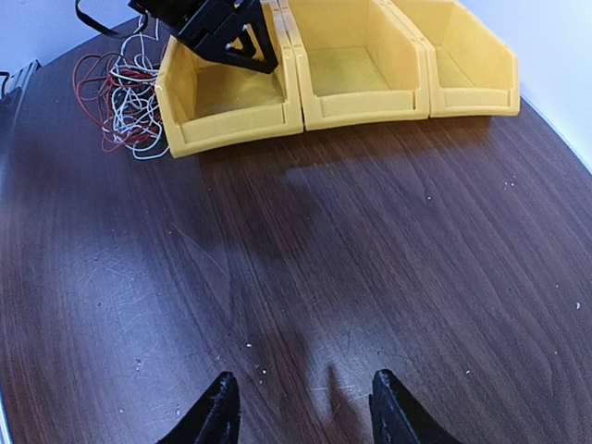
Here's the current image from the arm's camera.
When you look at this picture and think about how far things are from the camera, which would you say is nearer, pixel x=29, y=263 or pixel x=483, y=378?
Pixel x=483, y=378.
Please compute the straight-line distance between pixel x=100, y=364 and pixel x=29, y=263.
15.0 cm.
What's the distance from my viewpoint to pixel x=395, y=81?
30.1 cm.
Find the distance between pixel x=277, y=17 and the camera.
27.1 cm.
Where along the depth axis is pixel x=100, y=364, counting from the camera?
19.9 cm.
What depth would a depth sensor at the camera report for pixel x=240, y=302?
22.4 cm.
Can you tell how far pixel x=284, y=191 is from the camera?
26.8 cm.
